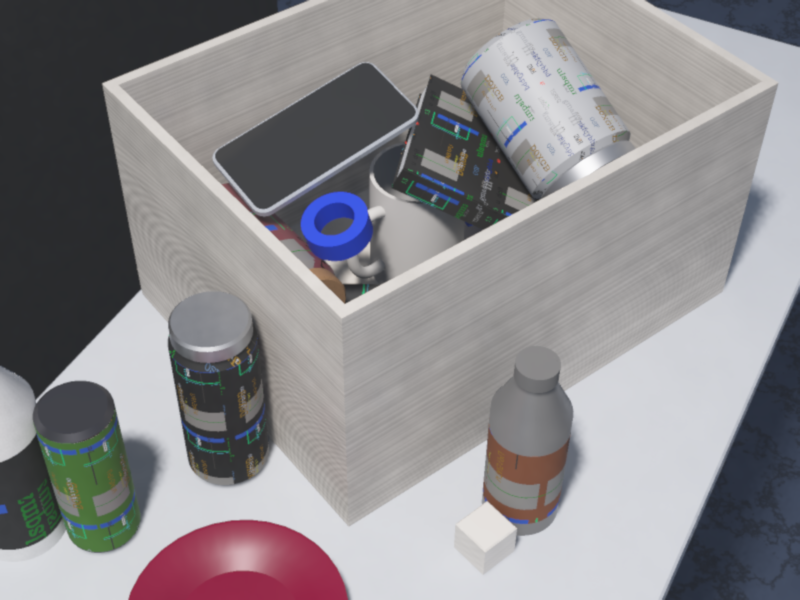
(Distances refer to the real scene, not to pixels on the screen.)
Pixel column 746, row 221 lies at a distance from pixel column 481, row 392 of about 37.3 cm.
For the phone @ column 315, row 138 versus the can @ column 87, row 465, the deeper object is the phone.
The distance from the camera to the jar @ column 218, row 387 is 87.1 cm.
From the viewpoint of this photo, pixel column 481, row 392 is 93.9 cm away.
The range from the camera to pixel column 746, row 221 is 117.0 cm.
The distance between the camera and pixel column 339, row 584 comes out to 87.7 cm.
